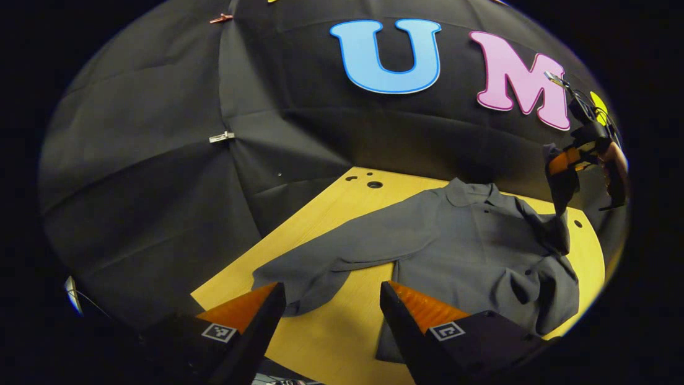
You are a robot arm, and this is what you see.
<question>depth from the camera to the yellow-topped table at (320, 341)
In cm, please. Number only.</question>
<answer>20.3</answer>
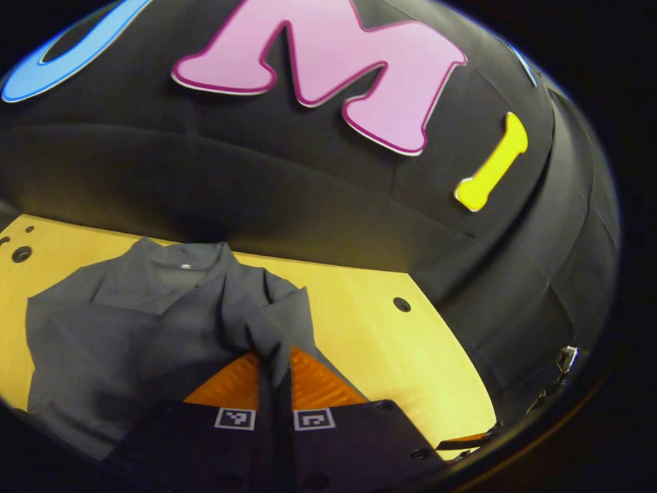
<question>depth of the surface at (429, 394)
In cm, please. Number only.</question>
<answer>28.2</answer>
